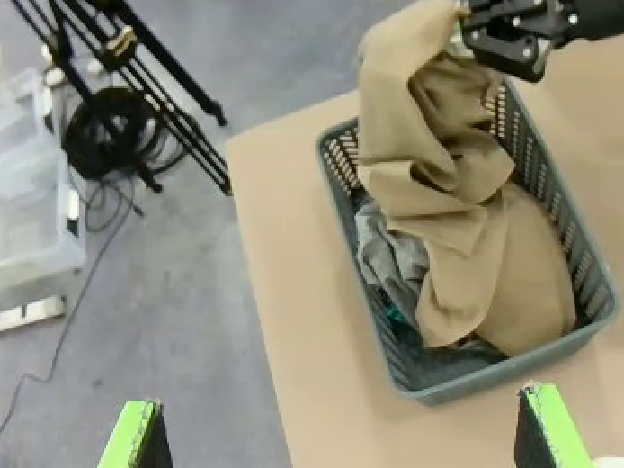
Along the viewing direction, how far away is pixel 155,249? Approximately 178.8 cm.
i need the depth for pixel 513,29 That's 43.4 cm.
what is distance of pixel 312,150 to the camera Close to 81.1 cm.
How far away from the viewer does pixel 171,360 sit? 165.8 cm.
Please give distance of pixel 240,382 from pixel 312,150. Around 93.1 cm, point to point.
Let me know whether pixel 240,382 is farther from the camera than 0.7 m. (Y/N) Y.
